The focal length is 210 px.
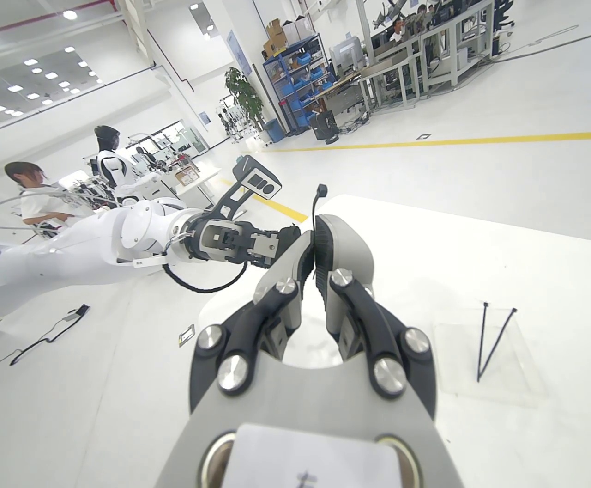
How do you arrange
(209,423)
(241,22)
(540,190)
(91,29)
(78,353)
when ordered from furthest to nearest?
(91,29) > (241,22) > (78,353) > (540,190) > (209,423)

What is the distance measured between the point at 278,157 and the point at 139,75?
4416 mm

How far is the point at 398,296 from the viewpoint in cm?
38.1

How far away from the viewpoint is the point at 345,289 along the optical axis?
84 millimetres

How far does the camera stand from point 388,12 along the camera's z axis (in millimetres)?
2937

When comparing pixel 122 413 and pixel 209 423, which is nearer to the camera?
pixel 209 423

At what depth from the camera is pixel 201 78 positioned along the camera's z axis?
5475 mm

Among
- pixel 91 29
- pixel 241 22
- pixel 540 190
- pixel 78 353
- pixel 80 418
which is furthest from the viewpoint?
pixel 91 29

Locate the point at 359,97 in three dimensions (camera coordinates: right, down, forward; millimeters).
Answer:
(879, -2469, 3866)

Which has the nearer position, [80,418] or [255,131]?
[80,418]

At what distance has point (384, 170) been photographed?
7.031ft

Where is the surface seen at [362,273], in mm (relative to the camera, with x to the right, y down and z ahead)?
(24, 22, 100)

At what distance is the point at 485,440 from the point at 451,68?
4.009 m

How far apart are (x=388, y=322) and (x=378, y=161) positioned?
2.525 meters

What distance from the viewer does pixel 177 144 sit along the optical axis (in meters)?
5.534

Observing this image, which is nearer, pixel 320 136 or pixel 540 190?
pixel 540 190

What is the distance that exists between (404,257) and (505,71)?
391.1cm

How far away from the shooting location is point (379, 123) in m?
3.258

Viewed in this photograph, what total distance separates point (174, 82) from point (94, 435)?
6923 mm

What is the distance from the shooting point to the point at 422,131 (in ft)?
8.046

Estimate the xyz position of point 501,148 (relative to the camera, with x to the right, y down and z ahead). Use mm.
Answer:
(1506, -639, 1652)

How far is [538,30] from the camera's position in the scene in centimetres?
319.7

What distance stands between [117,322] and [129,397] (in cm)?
106.2
